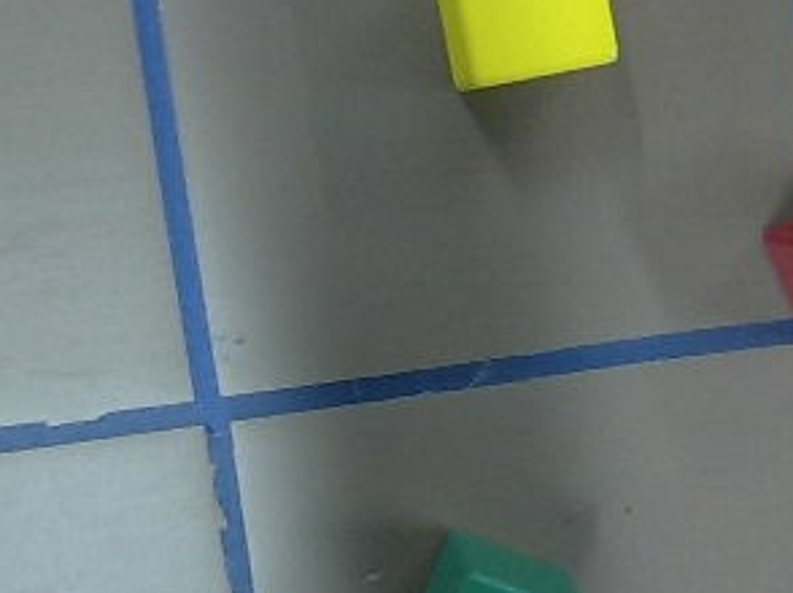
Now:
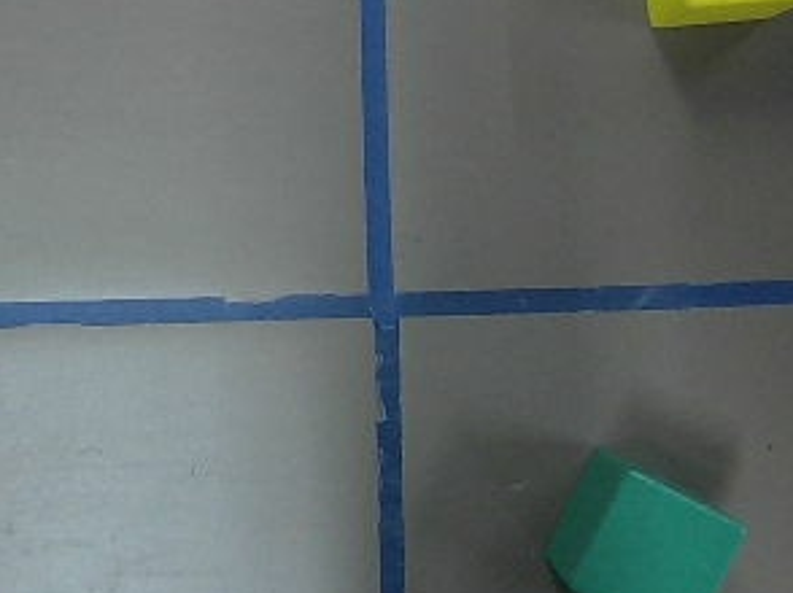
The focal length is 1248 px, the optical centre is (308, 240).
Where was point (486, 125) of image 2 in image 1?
[296, 213]
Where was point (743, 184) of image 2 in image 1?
[571, 244]
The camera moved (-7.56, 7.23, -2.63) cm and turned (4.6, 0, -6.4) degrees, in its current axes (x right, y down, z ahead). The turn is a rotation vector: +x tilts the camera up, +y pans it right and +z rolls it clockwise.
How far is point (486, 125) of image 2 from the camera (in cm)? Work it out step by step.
Same point in image 1: (296, 213)
Lens distortion: small
Without the rotation = (296, 213) rotated by (-4.6, 0, 6.4) degrees = (293, 312)
Parallax in x = 293 − 486 = -193 px
Pixels from centre = 293 − 308 = -15 px
Depth = (focal length × move right − pixels from centre × move ahead) / parallax = (1248 × (-7.56) − (-15) × (-2.63)) / (-193) = (-9434.88 − 39.45) / (-193) = -9474.33 / (-193) = 49.1 cm
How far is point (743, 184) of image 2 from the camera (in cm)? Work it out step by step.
Same point in image 1: (571, 244)
Lens distortion: small
Without the rotation = (571, 244) rotated by (-4.6, 0, 6.4) degrees = (564, 374)
Parallax in y = 374 − 184 = 190 px
Pixels from centre = 374 − 240 = 134 px
Depth = (focal length × move down − pixels from centre × move ahead) / parallax = (1248 × 7.23 − 134 × (-2.63)) / 190 = (9023.04 − (-352.42)) / 190 = 9375.46 / 190 = 49.3 cm
